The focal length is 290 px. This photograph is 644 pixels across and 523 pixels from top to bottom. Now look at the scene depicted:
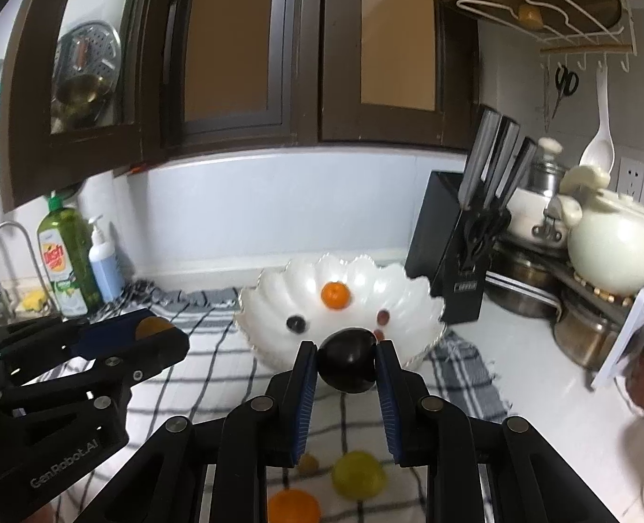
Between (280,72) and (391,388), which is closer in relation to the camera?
(391,388)

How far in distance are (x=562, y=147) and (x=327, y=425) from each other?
58.2 cm

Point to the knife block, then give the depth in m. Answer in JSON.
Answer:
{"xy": [454, 247], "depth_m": 0.379}

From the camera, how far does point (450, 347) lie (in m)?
0.37

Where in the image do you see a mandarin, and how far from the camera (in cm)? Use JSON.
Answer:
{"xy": [335, 295], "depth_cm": 45.4}

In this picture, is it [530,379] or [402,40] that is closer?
[530,379]

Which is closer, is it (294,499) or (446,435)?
(446,435)

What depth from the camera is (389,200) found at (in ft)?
1.74

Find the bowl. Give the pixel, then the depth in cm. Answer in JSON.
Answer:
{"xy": [342, 319], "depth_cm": 44.4}

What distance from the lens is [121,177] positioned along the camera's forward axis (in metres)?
0.44

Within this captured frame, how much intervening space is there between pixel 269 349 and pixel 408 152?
17.23 inches

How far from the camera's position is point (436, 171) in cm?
40.2

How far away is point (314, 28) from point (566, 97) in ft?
1.62

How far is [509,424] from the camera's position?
0.194 feet

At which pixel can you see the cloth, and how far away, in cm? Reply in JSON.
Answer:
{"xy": [210, 370], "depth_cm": 35.2}

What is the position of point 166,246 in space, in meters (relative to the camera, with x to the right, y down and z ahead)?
(-0.310, -0.031, 0.516)

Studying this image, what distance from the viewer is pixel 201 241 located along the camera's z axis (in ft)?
1.71

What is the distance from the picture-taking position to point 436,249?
0.41 metres

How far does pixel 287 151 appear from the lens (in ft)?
1.64

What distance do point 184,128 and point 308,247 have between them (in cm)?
40.0

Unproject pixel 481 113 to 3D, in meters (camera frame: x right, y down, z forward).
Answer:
(0.173, -0.167, 0.255)
